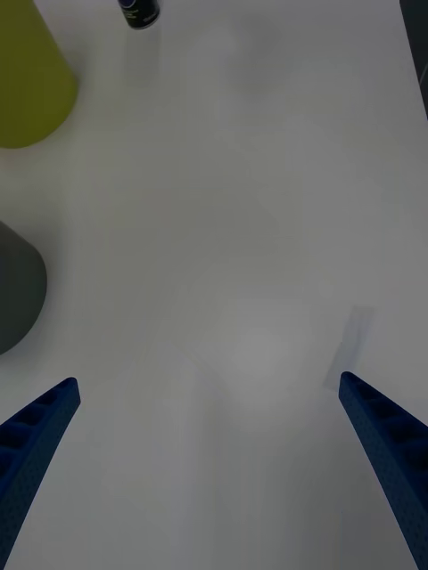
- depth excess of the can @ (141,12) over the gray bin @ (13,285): 143 mm
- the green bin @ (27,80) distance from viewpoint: 424 mm
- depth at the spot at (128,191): 437 mm
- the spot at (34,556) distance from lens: 323 mm
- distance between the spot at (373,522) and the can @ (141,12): 666 mm
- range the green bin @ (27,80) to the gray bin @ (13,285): 261 mm
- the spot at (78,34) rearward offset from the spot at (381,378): 227 mm
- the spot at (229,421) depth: 329 mm
